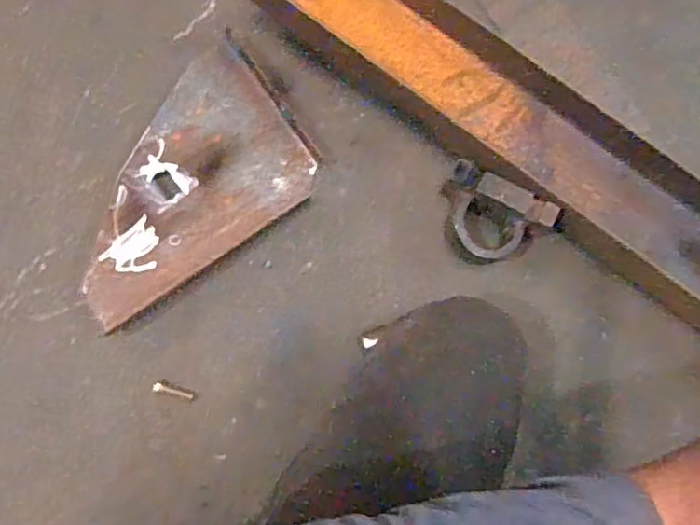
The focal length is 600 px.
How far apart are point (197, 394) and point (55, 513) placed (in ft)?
0.67

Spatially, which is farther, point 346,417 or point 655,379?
point 655,379

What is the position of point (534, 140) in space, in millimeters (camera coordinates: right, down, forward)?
(227, -151, 731)

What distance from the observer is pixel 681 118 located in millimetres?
773

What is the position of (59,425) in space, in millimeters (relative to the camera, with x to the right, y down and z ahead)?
(-339, 188, 725)

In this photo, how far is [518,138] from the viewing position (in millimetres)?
732

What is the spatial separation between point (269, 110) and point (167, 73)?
14.5 cm

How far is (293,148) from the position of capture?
2.449 ft

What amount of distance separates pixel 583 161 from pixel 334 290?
0.34 m

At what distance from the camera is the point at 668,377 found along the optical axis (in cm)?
74.5

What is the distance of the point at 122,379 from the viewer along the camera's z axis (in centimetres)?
72.1

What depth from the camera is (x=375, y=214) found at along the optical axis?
0.74 m

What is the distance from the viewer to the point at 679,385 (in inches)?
29.30

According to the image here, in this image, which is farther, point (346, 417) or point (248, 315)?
point (248, 315)

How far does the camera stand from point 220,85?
0.75 m

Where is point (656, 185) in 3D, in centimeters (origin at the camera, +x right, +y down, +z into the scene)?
(36.8, -9.4, 71.8)

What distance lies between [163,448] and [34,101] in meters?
0.47

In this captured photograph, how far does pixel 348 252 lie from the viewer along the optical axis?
738mm

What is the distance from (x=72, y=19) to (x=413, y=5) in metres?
0.46

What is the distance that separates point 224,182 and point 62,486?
0.39 meters

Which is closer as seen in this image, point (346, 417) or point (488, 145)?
point (346, 417)
